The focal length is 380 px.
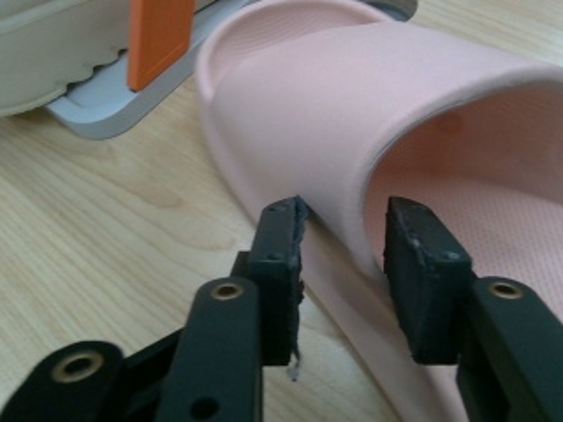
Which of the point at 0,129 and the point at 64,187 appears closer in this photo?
the point at 64,187

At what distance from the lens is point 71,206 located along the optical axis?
0.604ft

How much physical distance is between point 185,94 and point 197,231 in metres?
0.082

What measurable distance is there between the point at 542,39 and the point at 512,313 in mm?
196

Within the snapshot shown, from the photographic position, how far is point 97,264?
16.8cm

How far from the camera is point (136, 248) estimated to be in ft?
0.554

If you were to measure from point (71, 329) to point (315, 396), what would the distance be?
0.325 feet

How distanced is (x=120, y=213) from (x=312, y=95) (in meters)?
0.116

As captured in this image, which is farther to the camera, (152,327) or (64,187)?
(64,187)

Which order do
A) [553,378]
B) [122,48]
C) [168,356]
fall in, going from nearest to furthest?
[553,378] < [168,356] < [122,48]

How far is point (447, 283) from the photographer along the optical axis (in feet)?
0.227

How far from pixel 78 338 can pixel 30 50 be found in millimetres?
127

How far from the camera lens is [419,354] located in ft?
0.245

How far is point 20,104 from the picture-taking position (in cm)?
19.0

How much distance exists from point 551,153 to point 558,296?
46 mm

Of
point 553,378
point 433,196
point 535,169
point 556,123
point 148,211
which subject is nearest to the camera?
point 553,378

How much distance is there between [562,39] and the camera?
187mm

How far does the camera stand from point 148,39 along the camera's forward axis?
0.182 m

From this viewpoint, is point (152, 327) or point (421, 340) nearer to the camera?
point (421, 340)

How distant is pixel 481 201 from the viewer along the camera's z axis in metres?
0.142

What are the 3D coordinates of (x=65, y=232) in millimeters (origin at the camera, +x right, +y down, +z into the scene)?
(-96, 10, 178)

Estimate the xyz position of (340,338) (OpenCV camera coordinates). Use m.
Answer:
(0.022, 0.047, 0.139)

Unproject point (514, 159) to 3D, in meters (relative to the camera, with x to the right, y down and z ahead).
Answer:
(0.083, -0.018, 0.129)
